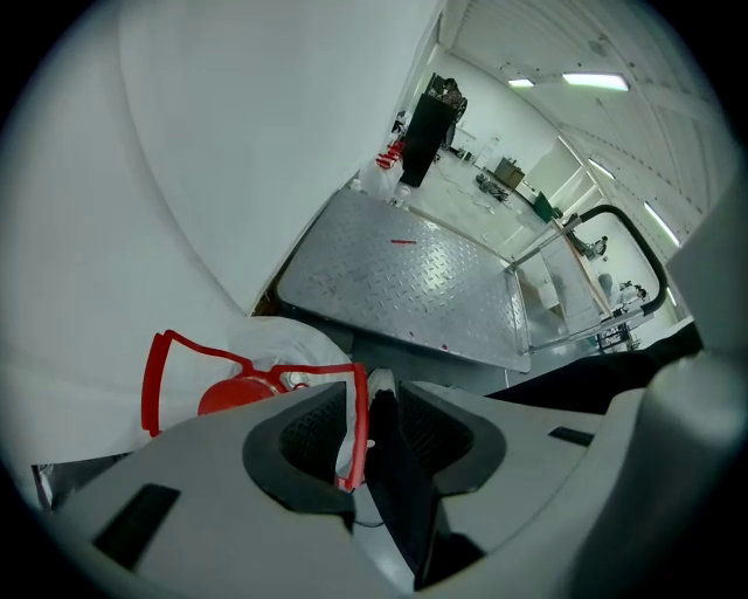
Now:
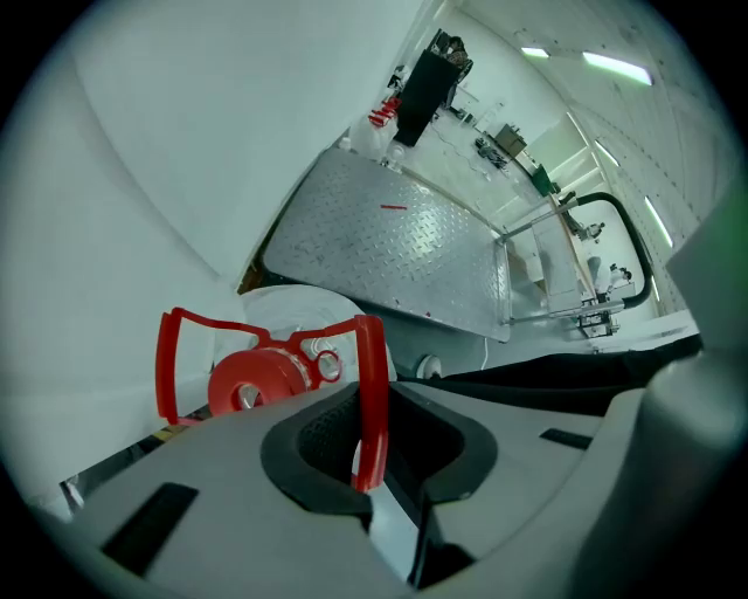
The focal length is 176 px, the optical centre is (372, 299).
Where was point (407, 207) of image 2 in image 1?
[416, 242]
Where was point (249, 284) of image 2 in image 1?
[262, 313]
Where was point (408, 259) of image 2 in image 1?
[420, 290]
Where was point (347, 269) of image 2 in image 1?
[360, 301]
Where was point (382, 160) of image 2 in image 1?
[391, 200]
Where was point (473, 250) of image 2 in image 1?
[485, 280]
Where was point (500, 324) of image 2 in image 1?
[520, 354]
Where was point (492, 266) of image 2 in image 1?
[505, 294]
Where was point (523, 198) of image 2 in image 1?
[527, 227]
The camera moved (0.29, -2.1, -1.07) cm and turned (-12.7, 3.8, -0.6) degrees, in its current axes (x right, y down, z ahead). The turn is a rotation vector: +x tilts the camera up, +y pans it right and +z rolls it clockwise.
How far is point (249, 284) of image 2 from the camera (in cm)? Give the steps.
Match in image 1: (262, 313)
Lens distortion: too large to triangulate
Estimated depth: about 50.3 cm
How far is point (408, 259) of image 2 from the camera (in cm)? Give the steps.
Match in image 1: (420, 290)
Lens distortion: small
Corrected for the turn = (420, 290) rotated by (12.7, -3.8, 0.6) degrees = (409, 251)
Parallax in y = 251 - 259 = -8 px, too small to triangulate
Estimated depth: about 62.2 cm
